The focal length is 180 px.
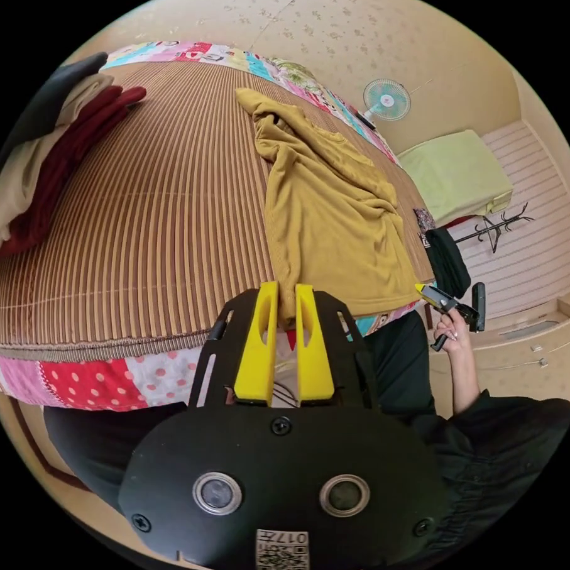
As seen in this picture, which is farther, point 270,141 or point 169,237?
point 270,141

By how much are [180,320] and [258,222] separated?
0.145 metres

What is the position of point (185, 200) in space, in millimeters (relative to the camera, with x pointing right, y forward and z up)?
(-114, 171, 96)

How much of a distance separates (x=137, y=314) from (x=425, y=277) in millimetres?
809

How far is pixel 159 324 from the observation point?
0.130 m

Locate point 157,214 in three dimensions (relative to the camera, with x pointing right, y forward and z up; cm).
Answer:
(-13.4, 15.0, 7.4)

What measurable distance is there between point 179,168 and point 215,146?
7.3 cm

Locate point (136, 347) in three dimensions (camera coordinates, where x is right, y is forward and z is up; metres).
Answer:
(-0.126, 0.113, -0.052)

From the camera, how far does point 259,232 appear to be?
0.211 meters

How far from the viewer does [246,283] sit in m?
0.184

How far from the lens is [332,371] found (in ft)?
0.223

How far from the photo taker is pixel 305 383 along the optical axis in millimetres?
64

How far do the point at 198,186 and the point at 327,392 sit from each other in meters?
0.237

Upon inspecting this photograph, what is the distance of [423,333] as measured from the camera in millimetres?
448

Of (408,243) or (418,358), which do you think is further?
(408,243)

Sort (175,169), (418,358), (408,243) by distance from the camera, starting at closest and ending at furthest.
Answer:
(175,169)
(418,358)
(408,243)

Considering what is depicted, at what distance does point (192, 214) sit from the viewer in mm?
173

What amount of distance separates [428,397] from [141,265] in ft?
2.120

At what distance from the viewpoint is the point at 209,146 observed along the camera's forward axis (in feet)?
0.659

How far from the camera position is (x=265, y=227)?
213mm

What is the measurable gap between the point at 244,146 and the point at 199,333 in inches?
11.03

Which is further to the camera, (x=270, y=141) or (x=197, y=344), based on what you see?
(x=270, y=141)

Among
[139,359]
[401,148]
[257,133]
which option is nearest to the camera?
[139,359]
